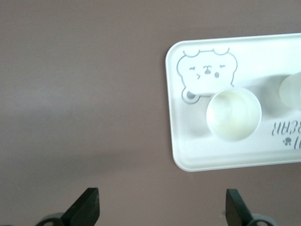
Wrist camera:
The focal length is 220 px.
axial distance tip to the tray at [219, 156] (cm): 22.2
